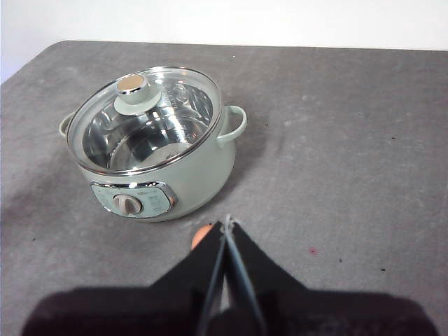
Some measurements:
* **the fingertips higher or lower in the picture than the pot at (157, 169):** lower
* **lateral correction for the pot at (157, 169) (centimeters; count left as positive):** 9
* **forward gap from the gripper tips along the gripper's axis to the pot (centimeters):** 26
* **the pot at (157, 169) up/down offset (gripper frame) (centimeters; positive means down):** 7
